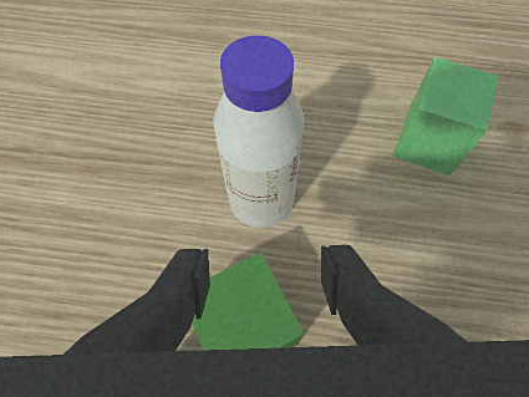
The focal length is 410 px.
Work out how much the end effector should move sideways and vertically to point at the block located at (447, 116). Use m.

Shift it 0.110 m right and 0.044 m up.

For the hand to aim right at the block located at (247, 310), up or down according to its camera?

Needs to go down.

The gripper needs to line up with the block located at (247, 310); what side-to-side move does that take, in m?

It comes to 0.009 m left.

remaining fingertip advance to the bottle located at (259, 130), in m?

0.054 m.

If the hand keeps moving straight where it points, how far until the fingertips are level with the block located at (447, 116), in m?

Close to 0.117 m.

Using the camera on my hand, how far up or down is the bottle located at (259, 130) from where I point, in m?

Shift 0.041 m up to line up.

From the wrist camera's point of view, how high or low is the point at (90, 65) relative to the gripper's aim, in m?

About 0.080 m up.

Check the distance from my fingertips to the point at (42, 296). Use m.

Roughly 0.180 m.

